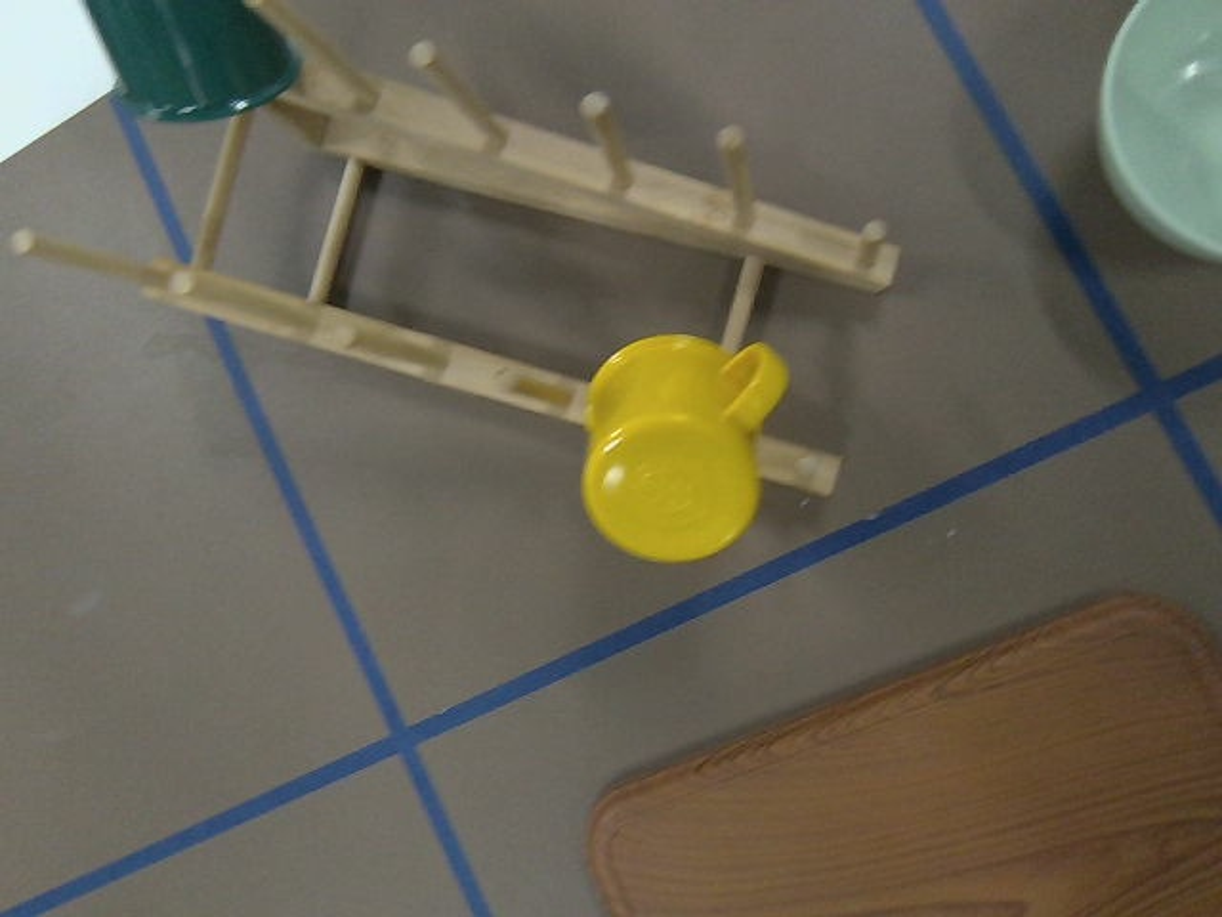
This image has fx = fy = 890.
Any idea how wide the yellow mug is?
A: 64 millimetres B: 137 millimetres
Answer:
A
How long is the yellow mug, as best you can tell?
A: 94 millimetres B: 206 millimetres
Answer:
A
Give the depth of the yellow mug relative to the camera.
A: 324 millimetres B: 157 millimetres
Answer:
A
